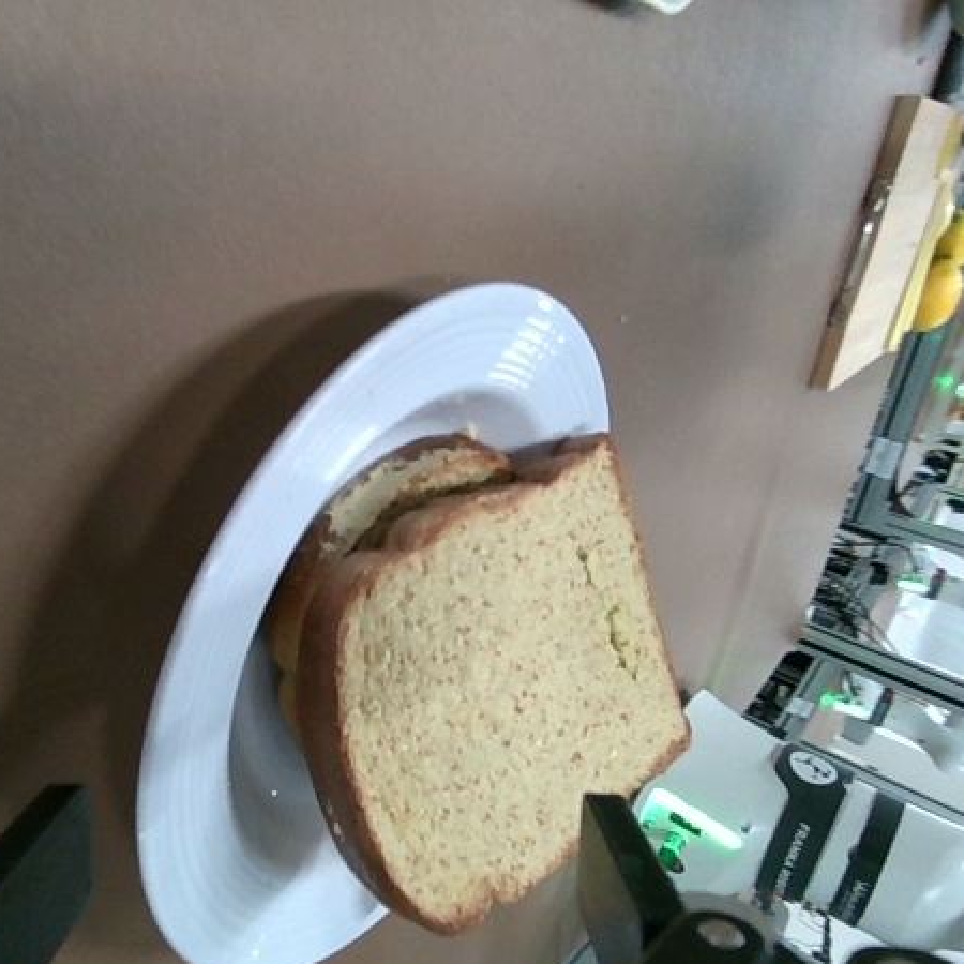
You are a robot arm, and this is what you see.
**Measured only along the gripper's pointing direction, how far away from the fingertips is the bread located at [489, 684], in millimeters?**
70 mm.

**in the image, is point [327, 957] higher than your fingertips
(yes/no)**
No.

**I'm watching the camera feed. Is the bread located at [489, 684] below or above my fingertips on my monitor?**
Above.

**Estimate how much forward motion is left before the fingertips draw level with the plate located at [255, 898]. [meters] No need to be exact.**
0.06 m.

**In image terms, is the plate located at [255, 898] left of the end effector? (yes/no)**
Yes.

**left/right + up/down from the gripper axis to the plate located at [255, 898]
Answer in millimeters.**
Left: 27 mm; down: 48 mm.

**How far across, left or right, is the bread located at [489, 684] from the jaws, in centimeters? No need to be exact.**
Right: 4 cm.

